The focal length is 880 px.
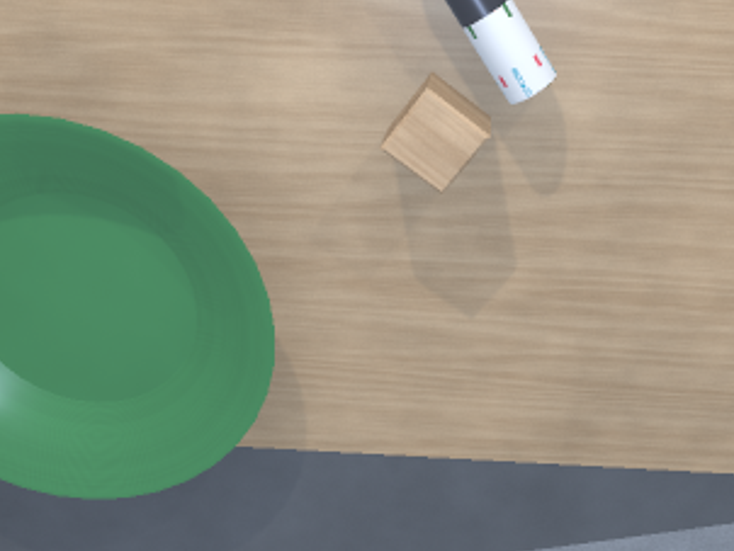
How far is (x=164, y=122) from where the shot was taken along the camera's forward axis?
0.365 metres

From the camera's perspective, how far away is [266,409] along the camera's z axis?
0.420m

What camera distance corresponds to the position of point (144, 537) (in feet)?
1.519

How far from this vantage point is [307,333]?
399 millimetres

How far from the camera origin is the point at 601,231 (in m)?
0.359

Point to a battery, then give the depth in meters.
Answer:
(482, 6), 0.307 meters

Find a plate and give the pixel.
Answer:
(54, 307)

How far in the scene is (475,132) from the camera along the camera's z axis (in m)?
0.318

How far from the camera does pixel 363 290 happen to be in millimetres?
386

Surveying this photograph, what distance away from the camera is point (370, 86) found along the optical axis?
34.7cm

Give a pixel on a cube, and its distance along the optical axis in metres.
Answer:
(436, 134), 0.321 metres
